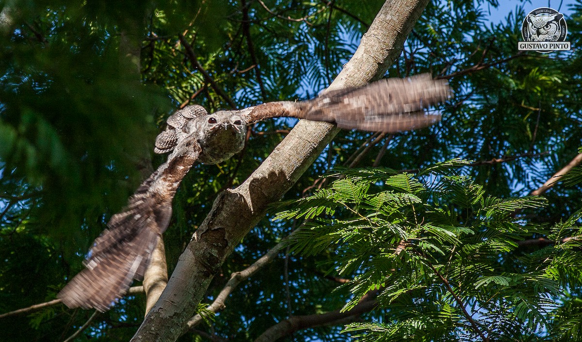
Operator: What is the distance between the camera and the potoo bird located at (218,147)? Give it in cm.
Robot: 154.6 centimetres.
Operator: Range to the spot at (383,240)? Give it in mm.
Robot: 1409 millimetres.
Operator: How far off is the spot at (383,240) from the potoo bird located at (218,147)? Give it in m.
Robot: 0.399 metres.
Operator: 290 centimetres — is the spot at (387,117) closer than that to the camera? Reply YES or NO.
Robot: YES.
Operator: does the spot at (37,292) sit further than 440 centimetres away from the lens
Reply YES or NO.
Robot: NO.
